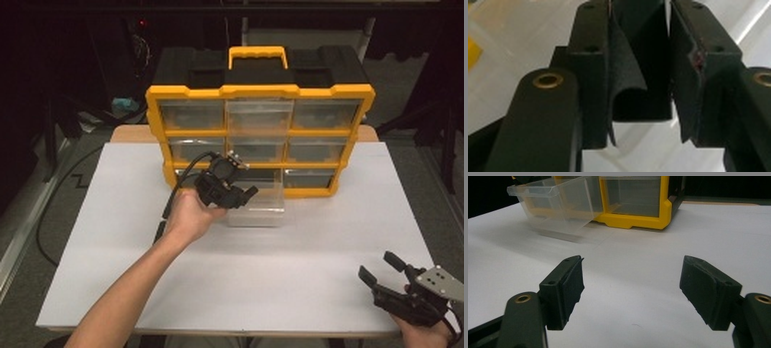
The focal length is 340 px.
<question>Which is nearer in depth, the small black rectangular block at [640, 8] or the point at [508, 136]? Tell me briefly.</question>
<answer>The point at [508, 136].</answer>
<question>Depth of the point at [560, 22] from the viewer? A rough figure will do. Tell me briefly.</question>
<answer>Approximately 8 in.</answer>
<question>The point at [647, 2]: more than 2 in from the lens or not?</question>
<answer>yes</answer>
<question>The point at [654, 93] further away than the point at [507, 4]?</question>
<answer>no</answer>
